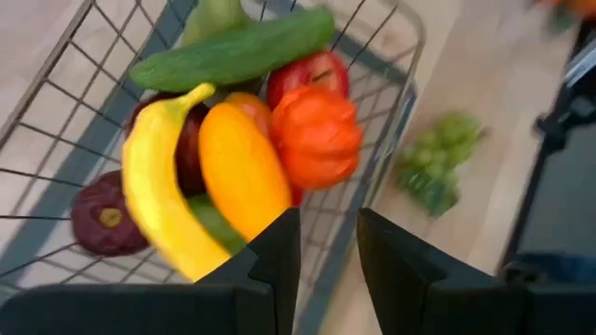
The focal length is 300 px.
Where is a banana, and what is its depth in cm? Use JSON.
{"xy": [153, 201], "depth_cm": 19.2}
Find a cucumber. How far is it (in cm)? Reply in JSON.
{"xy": [233, 51], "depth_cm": 22.8}
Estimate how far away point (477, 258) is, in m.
0.367
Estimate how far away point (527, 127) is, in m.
0.411
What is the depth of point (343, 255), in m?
0.330
